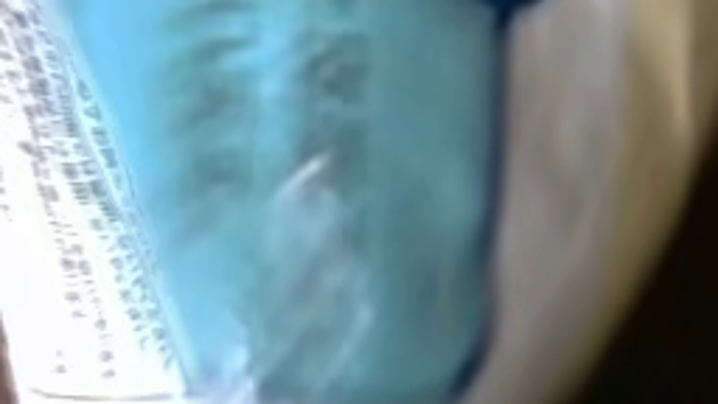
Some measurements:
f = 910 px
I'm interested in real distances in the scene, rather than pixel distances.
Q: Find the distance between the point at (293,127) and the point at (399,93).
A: 0.013 m
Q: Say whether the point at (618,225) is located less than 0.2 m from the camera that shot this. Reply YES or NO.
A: YES
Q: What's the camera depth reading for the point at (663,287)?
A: 0.108 m
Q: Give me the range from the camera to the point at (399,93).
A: 0.104 m
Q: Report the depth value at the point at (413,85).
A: 0.104 m
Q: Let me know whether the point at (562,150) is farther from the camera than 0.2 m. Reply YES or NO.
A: NO
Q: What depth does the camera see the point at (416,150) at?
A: 0.104 m
